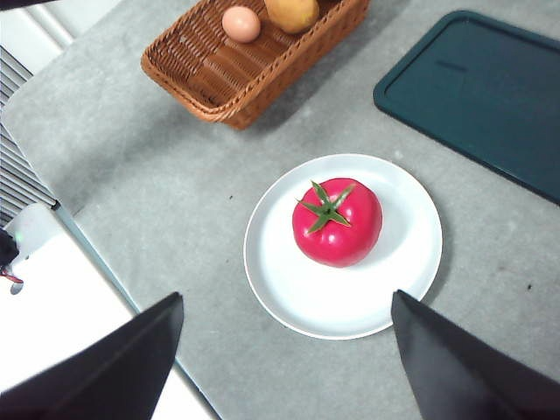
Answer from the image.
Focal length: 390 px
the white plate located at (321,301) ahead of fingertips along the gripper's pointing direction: 204 mm.
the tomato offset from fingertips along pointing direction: 199 mm.
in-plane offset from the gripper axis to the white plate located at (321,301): Right 31 mm and down 140 mm.
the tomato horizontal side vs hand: Right.
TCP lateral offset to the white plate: Right 31 mm.
